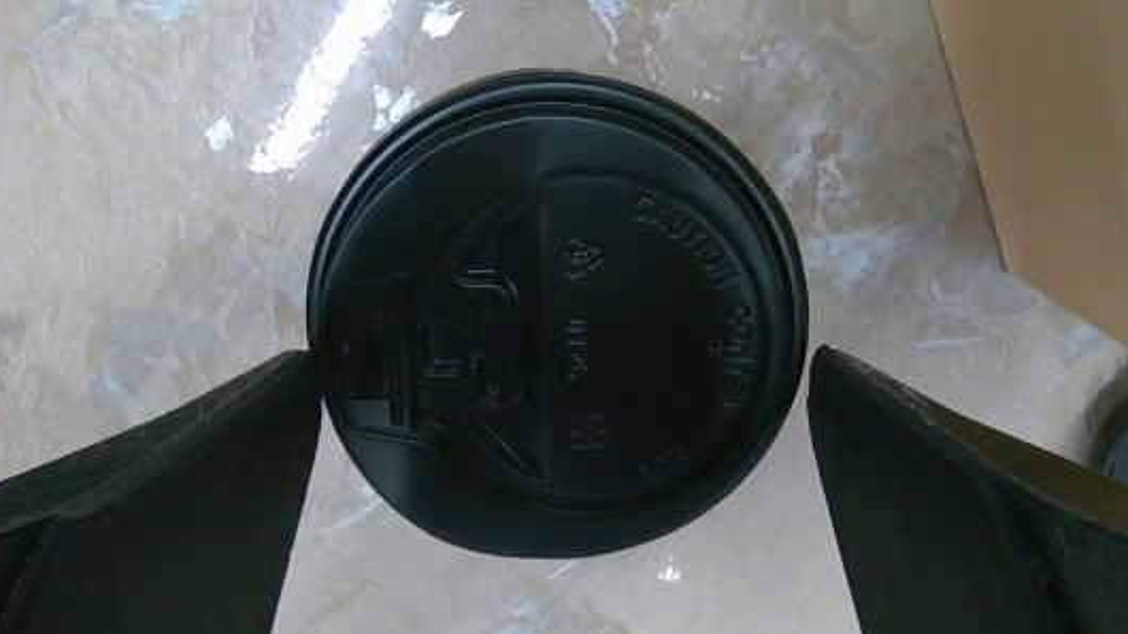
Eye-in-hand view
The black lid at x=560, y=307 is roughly 84 mm across.
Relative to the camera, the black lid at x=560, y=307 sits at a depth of 137 mm.
